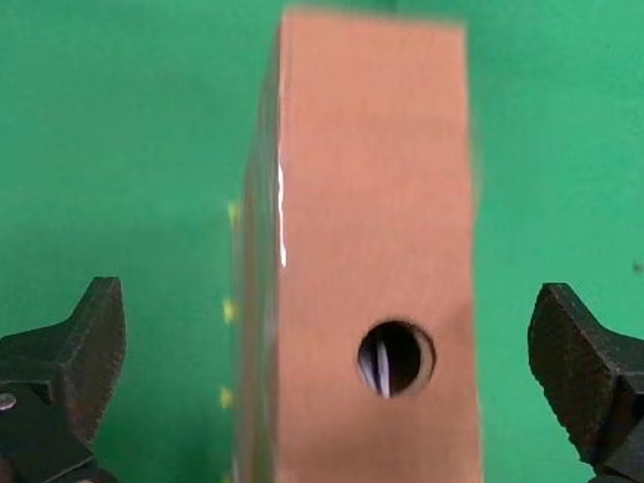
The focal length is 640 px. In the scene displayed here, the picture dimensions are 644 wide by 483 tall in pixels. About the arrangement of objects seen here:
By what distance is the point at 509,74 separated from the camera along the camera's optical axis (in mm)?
447

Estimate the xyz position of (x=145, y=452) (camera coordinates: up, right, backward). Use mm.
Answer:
(-124, -104, -369)

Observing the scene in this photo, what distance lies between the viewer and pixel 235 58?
1.388 ft

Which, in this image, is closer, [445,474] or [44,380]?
[44,380]

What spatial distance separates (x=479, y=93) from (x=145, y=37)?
225mm

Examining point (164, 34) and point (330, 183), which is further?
point (164, 34)

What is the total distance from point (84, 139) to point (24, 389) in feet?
1.093

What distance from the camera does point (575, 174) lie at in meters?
0.440

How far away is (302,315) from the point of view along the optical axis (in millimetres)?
156

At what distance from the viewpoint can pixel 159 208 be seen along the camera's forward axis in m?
0.403

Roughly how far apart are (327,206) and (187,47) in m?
0.298

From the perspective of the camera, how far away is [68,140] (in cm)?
40.5

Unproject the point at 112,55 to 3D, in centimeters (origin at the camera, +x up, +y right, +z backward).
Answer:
(12.1, -13.7, -41.6)

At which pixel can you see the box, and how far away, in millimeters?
(329, 330), 157 millimeters

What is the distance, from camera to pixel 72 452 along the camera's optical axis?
0.087 metres

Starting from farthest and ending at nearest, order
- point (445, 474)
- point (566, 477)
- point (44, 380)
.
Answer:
point (566, 477), point (445, 474), point (44, 380)

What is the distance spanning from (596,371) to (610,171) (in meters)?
0.359

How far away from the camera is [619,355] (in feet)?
0.395
